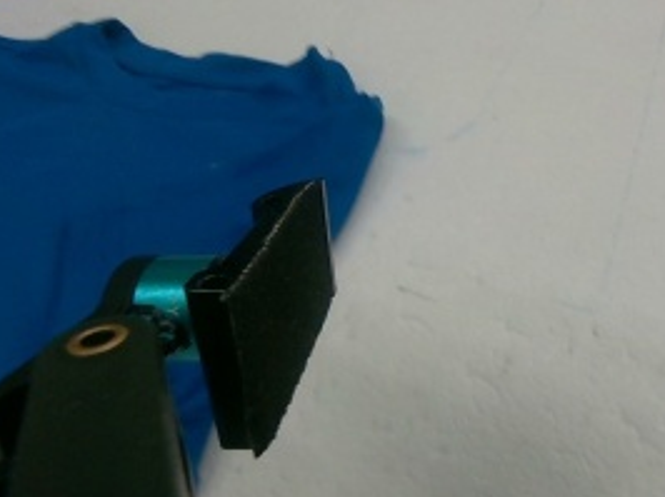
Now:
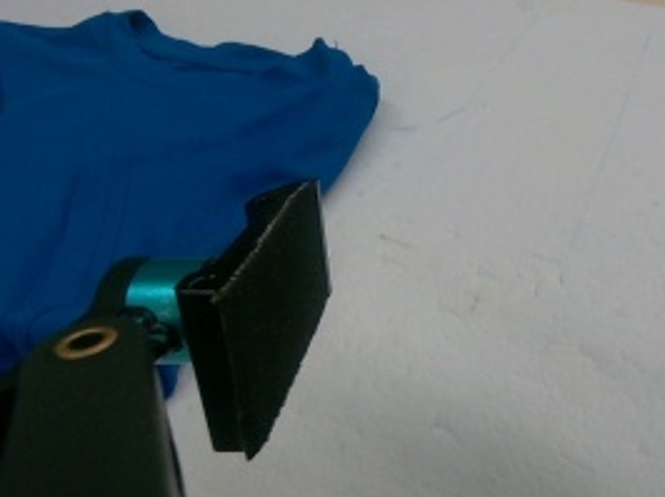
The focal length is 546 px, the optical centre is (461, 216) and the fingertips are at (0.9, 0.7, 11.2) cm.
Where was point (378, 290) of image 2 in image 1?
[402, 355]
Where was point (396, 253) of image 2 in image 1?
[417, 308]
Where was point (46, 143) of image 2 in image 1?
[27, 186]
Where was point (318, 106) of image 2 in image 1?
[319, 132]
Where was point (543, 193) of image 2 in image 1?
[568, 226]
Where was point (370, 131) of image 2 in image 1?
[377, 159]
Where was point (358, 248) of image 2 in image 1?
[376, 304]
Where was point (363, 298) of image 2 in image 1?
[387, 366]
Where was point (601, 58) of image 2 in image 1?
[615, 52]
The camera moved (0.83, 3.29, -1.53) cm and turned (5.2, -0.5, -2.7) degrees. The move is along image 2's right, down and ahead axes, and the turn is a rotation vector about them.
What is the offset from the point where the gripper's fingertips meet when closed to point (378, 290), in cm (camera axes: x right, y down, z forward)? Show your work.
Match in image 1: (402, 355)
Lens distortion: small
Corrected for the turn = (402, 355) rotated by (-5.2, 0.5, 2.7) degrees = (397, 406)
Disparity in y = 406 - 290 = 116 px
Pixels from centre = 406 - 216 = 190 px
Depth = (focal length · move down - pixels from centre · move ahead) / disparity = (546 · 3.29 - 190 · (-1.53)) / 116 = (1796.34 - (-290.7)) / 116 = 2087.04 / 116 = 18.0 cm
Right of the camera = (x - centre x) · depth / focal length = (378 - 461) · 18.0 / 546 = -2.7 cm
Down from the camera = (y - centre y) · depth / focal length = (290 - 216) · 18.0 / 546 = 2.4 cm
From the fingertips = (right, down, depth) - fingertips = (-2.7, 2.4, 18.0) - (0.9, 0.7, 11.2) = (-3.6, 1.7, 6.8) cm
Between the fingers? no
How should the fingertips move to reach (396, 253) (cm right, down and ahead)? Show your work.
Match in image 1: (417, 308)
Lens distortion: small
Corrected for the turn = (417, 308) rotated by (-5.2, 0.5, 2.7) degrees = (415, 358)
Disparity in y = 358 - 253 = 105 px
Pixels from centre = 358 - 216 = 142 px
Depth = (focal length · move down - pixels from centre · move ahead) / disparity = (546 · 3.29 - 142 · (-1.53)) / 105 = (1796.34 - (-217.26)) / 105 = 2013.6 / 105 = 19.2 cm
Right of the camera = (x - centre x) · depth / focal length = (396 - 461) · 19.2 / 546 = -2.3 cm
Down from the camera = (y - centre y) · depth / focal length = (253 - 216) · 19.2 / 546 = 1.3 cm
From the fingertips = (right, down, depth) - fingertips = (-2.3, 1.3, 19.2) - (0.9, 0.7, 11.2) = (-3.2, 0.6, 8.0) cm
Between the fingers? no
